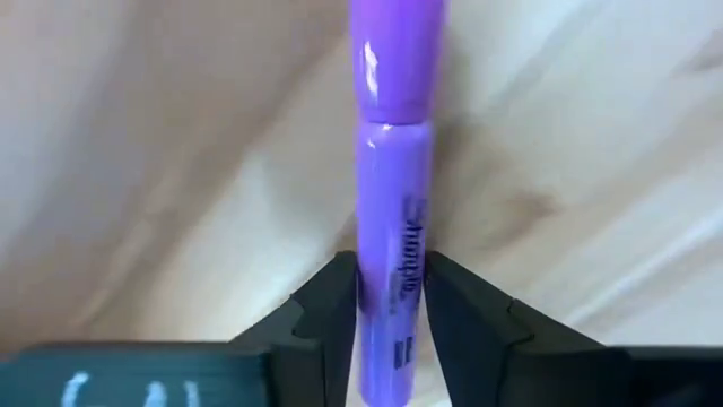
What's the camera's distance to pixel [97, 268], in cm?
Approximately 10.4cm
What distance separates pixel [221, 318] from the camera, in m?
Approximately 0.117m
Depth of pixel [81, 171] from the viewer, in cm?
Approximately 9.0cm
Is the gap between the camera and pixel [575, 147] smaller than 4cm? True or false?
False
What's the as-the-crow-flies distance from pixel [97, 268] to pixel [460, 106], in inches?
Approximately 4.3in
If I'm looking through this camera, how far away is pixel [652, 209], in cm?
Approximately 10.9cm
